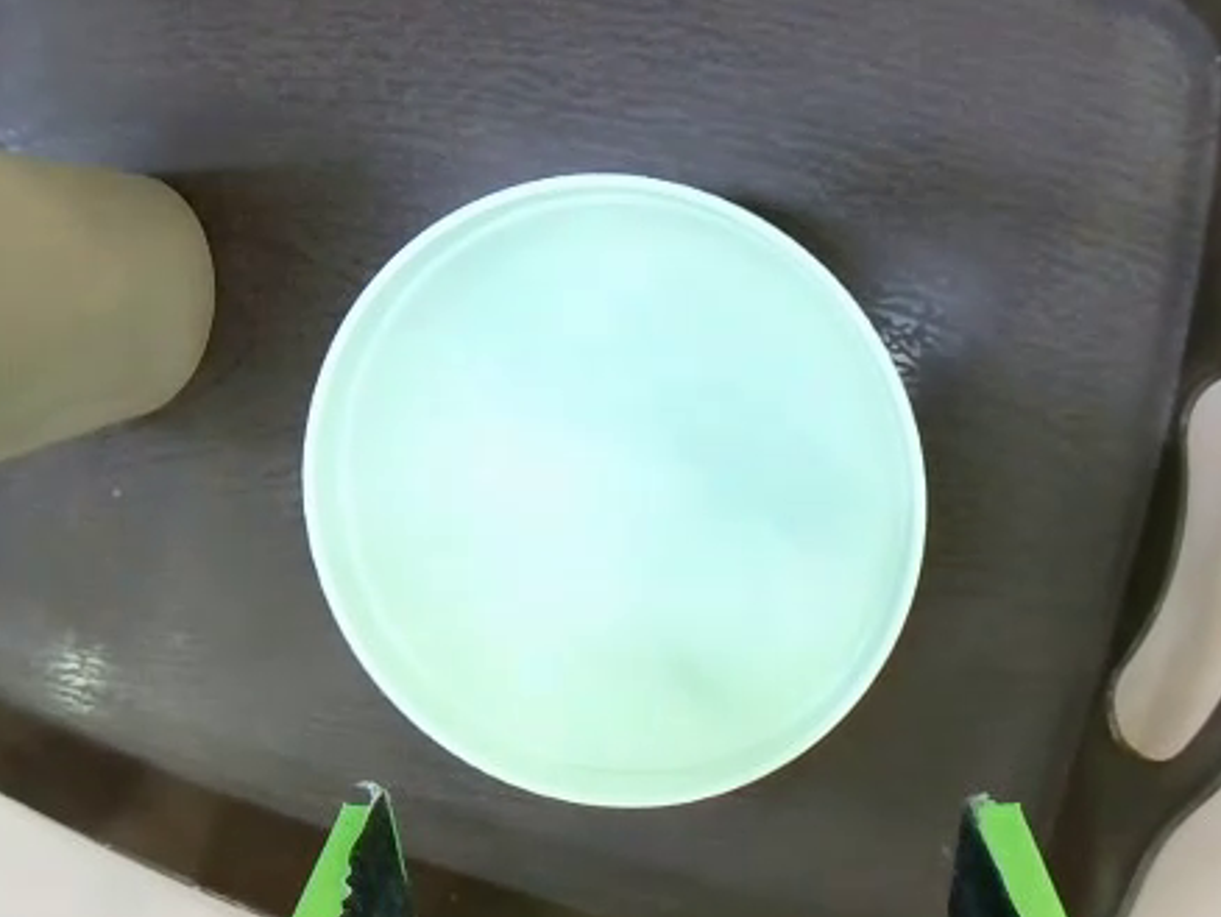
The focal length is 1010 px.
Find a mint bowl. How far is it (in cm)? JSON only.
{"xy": [611, 486], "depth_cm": 21.6}
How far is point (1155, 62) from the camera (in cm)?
18.3
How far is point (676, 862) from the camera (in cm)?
25.1
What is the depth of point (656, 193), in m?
0.16
